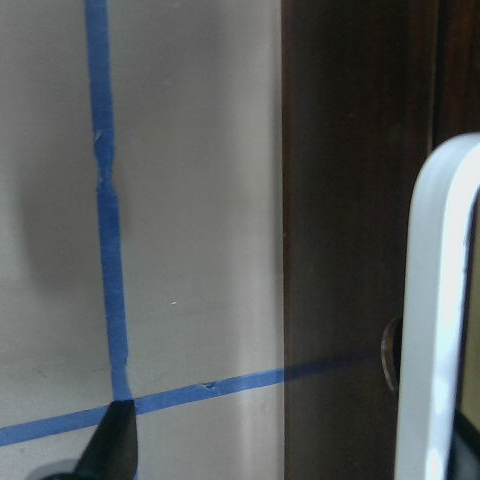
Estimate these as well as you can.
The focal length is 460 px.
is the white handle near (435, 300) on the gripper's right side
Yes.
gripper cam: up or down to line up with the white handle near (435, 300)?
Up.
